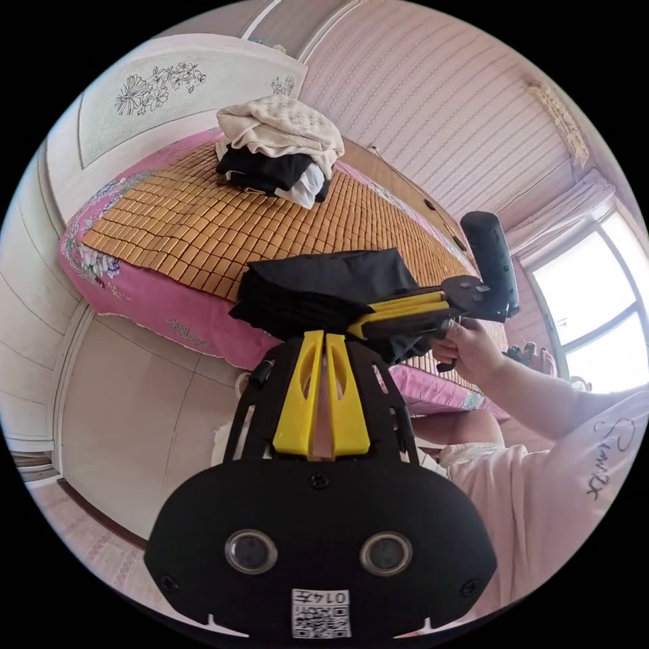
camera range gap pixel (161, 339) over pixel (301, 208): 11.8cm
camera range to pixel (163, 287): 23.1cm
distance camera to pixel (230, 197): 33.5cm
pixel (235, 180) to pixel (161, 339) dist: 59.6cm
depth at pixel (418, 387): 41.5cm
